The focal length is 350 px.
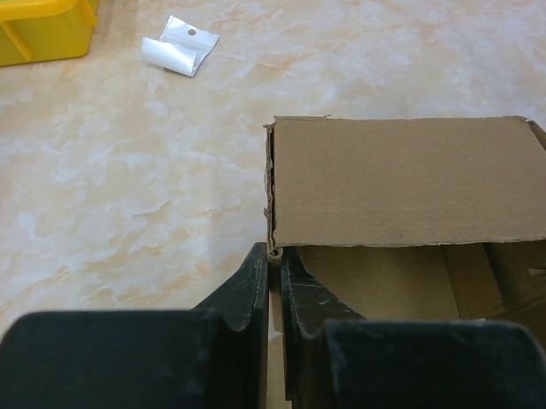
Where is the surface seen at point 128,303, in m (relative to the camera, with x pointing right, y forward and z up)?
(-0.090, 0.215, -0.062)

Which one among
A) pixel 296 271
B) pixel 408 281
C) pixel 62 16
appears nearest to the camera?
pixel 296 271

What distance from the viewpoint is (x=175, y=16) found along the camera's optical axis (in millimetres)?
374

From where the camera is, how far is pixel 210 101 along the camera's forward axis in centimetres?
30.4

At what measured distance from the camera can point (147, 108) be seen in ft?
0.994

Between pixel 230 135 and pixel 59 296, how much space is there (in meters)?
0.167

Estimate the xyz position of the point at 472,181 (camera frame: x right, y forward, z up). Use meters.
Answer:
(0.072, 0.124, 0.008)

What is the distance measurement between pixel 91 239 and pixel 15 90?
0.194 m

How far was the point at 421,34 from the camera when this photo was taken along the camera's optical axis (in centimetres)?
34.2

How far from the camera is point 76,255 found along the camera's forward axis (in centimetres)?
23.3

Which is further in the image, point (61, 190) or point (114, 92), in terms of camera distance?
point (114, 92)

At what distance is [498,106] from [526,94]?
0.103 ft

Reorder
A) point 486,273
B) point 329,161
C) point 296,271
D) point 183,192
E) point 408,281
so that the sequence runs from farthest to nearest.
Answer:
point 183,192
point 408,281
point 486,273
point 329,161
point 296,271

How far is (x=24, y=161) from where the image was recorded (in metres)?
0.278

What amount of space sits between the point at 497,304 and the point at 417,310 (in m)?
0.040

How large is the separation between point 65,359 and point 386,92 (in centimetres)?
31.5

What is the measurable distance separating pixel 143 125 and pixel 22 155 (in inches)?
3.93

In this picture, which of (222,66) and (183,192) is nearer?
(183,192)

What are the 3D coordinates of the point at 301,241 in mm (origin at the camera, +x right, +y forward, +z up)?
(9, 112, -12)

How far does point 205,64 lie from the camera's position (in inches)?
12.97

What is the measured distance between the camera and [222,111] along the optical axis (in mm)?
297

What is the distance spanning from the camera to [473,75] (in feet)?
1.011

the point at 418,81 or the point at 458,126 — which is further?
the point at 418,81
